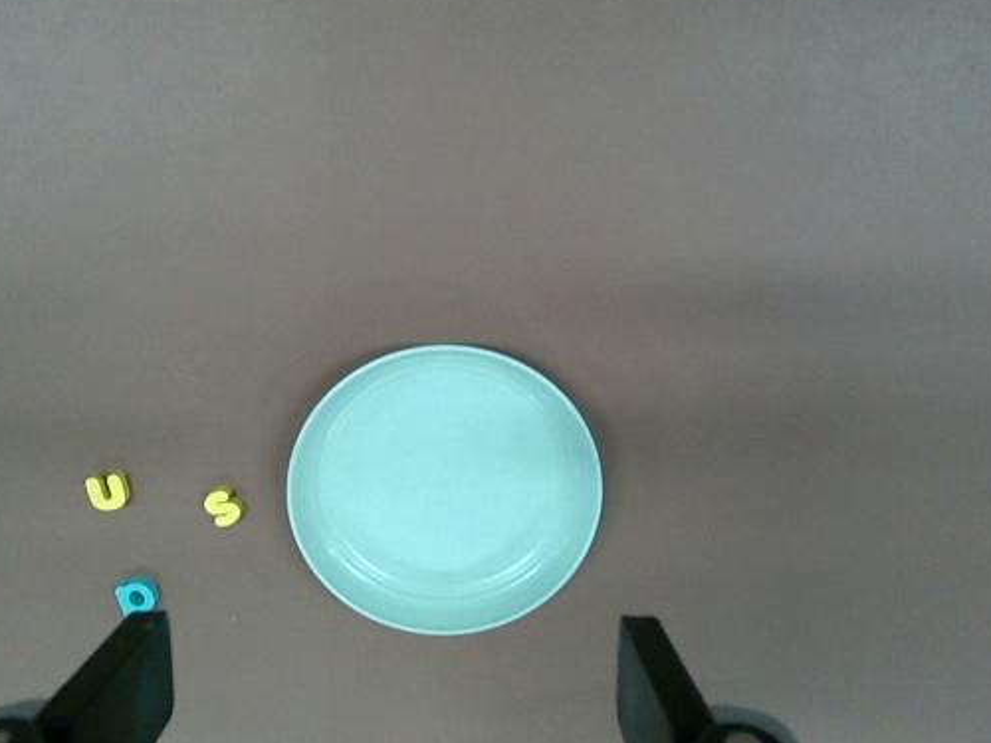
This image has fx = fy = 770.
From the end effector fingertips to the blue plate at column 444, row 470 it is 13.2 inches.
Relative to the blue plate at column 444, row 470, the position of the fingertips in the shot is lower.
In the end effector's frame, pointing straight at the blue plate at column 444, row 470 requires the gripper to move down.
